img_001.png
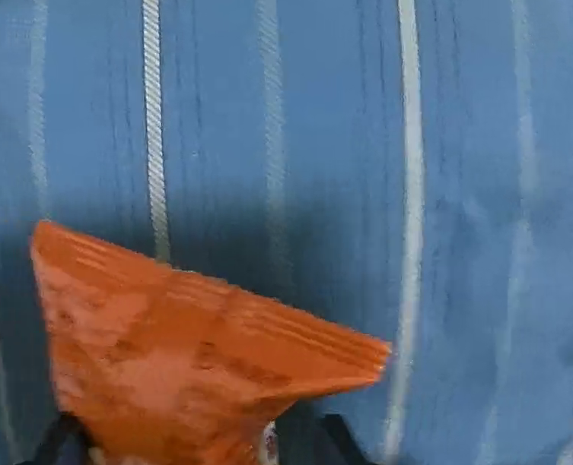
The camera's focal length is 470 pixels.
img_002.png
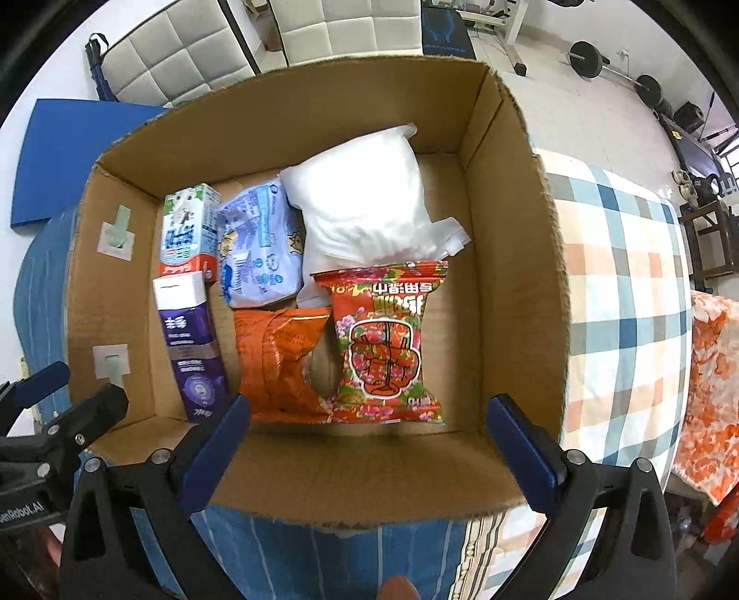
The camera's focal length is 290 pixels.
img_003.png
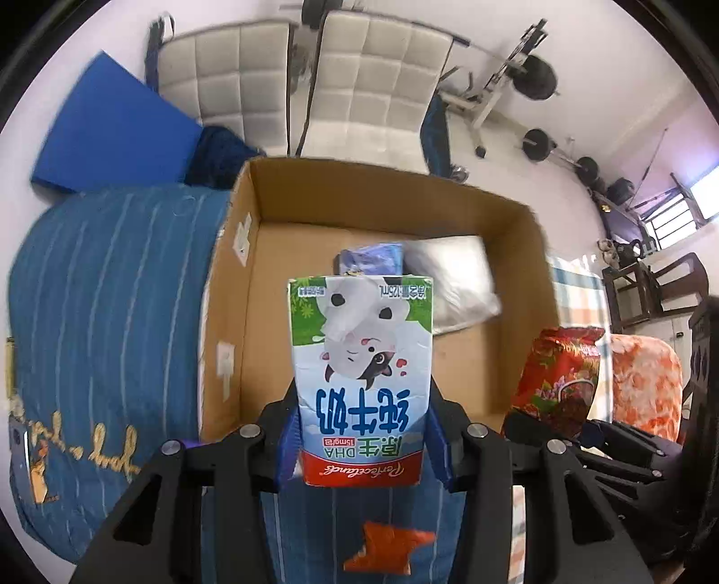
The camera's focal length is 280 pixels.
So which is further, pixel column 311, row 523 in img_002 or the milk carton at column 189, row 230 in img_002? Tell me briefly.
The milk carton at column 189, row 230 in img_002, it's more distant.
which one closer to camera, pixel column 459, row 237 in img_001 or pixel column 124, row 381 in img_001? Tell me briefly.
Pixel column 124, row 381 in img_001, by the look of it.
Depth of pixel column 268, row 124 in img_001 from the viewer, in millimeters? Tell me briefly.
106 mm.
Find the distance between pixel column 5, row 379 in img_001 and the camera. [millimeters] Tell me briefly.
It's 129 mm away.
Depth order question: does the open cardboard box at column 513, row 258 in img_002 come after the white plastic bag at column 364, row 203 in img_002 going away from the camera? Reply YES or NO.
NO.
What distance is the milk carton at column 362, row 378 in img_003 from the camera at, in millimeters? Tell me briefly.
It's about 90 mm away.
